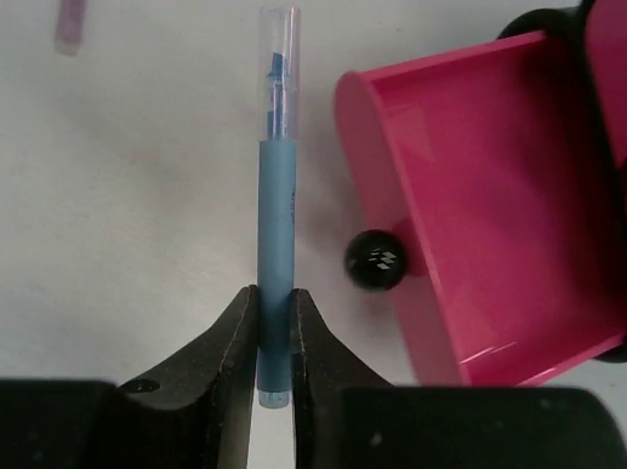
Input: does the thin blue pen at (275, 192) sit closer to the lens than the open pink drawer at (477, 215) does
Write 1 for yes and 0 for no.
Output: 1
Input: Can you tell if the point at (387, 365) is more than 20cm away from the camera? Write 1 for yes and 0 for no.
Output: 1
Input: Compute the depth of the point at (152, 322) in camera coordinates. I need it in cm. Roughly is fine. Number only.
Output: 26
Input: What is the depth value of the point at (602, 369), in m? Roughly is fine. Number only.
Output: 0.41
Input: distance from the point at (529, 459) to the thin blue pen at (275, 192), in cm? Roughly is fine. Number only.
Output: 12
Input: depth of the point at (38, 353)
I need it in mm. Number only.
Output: 231
